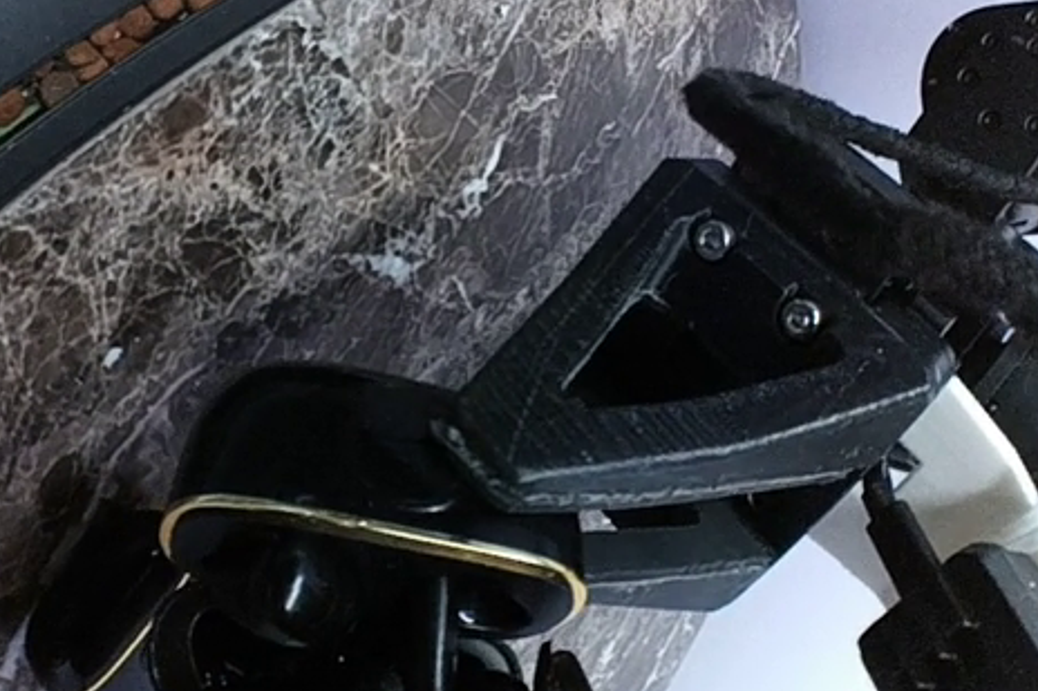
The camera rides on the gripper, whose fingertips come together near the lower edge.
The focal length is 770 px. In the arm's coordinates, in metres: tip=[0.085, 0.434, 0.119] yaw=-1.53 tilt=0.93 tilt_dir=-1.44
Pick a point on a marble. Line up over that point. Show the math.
Marble: pixel (374, 182)
Where the gripper would land: (81, 430)
Error right in the image ~ 0.097 m
Error up in the image ~ 0.036 m
Image right, in the arm's axes = (cos(yaw), sin(yaw)) = (cos(-1.53), sin(-1.53)) = (0.041, -0.999)
Image up, in the arm's axes = (-sin(yaw), cos(yaw)) = (0.999, 0.041)
Move = error right * image right + error up * image up = 0.097 * (0.041, -0.999) + 0.036 * (0.999, 0.041) = (0.040, -0.095) m
New position = tip + move = (0.085, 0.434) + (0.040, -0.095) = (0.125, 0.339) m
Length of the move = sqrt(0.040**2 + (-0.095)**2) = 0.103 m
Lined up already (within 0.02 m)? 0.103 >= 0.02, so no
